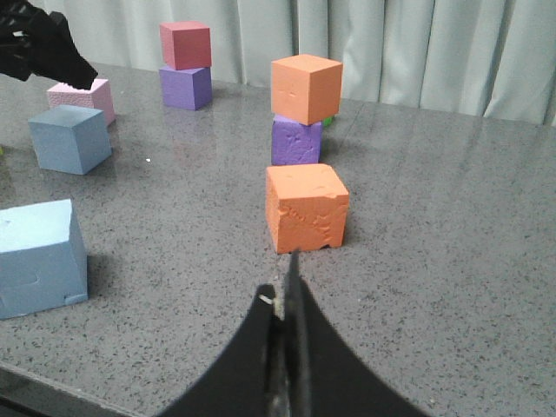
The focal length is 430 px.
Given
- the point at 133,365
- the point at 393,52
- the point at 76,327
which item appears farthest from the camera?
the point at 393,52

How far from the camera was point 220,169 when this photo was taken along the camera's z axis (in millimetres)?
523

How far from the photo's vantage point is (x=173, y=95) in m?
0.693

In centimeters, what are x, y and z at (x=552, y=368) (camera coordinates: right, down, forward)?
(18.9, 11.6, 29.4)

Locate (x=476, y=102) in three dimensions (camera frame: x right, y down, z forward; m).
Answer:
(0.330, -0.158, 0.707)

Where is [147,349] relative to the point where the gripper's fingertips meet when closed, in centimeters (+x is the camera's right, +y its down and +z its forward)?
(-9.2, 7.2, 18.1)

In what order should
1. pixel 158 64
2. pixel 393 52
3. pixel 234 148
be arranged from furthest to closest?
1. pixel 158 64
2. pixel 393 52
3. pixel 234 148

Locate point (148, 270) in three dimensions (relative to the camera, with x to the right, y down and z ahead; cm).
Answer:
(-10.8, 6.1, 36.6)

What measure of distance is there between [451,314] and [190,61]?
0.531 m

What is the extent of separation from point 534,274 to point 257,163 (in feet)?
1.045

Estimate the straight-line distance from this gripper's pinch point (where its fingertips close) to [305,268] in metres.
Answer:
0.260

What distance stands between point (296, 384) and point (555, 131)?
2.417 feet

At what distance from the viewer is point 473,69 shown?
0.691 m

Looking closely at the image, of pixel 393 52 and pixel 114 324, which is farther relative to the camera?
pixel 393 52

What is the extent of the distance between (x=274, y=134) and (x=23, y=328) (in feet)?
1.059

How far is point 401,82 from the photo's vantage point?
0.729 meters

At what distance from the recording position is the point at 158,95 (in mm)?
750

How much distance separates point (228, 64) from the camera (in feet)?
2.680

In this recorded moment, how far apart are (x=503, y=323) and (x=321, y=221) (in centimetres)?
16.0

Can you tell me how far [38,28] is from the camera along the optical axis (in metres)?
0.395

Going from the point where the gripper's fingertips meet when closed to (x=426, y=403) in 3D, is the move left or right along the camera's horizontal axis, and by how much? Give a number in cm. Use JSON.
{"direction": "right", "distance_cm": 9.1}

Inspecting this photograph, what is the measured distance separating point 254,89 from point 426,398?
631mm

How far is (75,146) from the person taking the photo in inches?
19.07

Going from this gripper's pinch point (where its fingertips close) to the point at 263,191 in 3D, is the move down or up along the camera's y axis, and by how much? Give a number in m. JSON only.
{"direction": "up", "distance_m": 0.040}

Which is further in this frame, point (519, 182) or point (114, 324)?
point (519, 182)

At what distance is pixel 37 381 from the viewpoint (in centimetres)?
27.7

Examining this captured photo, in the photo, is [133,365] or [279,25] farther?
[279,25]
